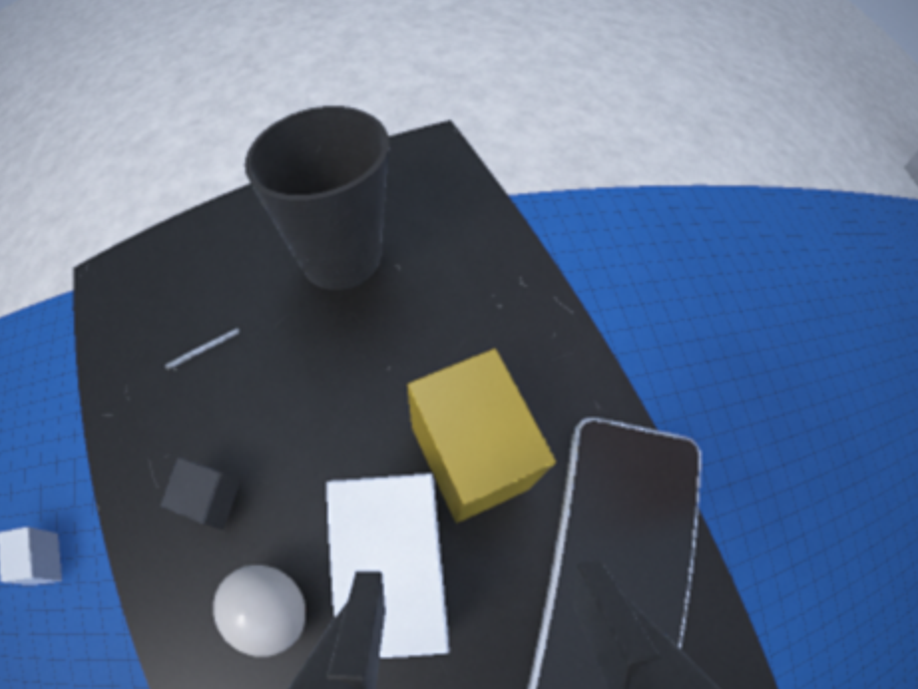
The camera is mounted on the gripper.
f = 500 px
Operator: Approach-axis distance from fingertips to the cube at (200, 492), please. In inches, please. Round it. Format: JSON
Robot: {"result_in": 4}
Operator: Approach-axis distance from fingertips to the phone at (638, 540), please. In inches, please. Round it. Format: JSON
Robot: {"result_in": 4}
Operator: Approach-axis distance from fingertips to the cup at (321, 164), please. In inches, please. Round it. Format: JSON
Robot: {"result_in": 7}
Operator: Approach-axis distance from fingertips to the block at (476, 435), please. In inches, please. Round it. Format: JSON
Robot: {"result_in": 3}
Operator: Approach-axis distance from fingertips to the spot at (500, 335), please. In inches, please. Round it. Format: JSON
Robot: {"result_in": 7}
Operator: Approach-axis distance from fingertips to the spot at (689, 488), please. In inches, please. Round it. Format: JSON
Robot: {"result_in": 5}
